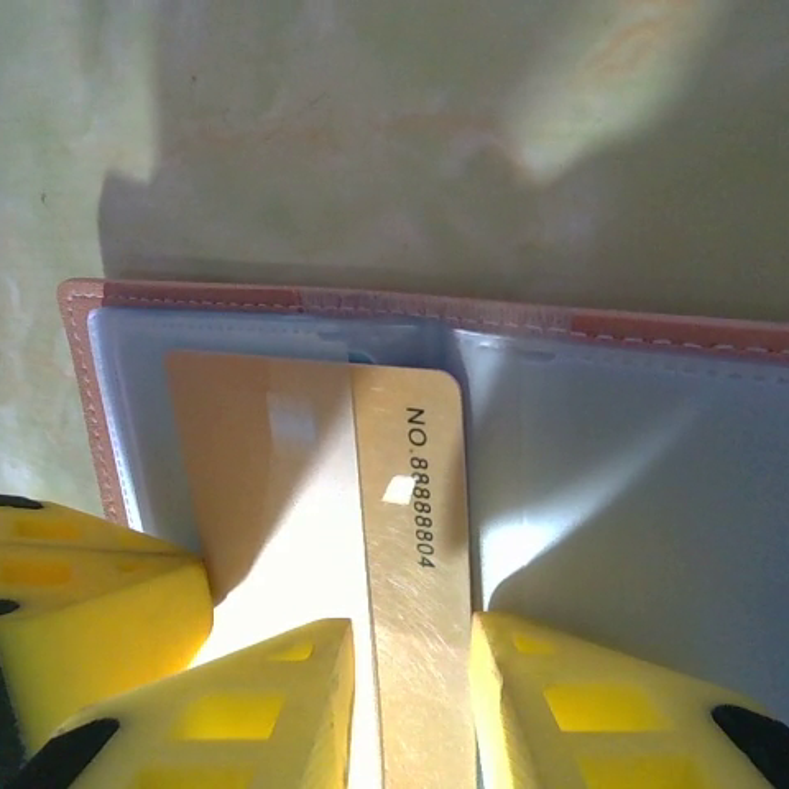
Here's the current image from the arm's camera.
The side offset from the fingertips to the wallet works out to 1.3 in to the right.
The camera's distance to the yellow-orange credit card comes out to 4.0 in.
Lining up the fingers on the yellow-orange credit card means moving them 0.5 in to the left and 0.8 in up.
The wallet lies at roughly 3.0 in from the camera.
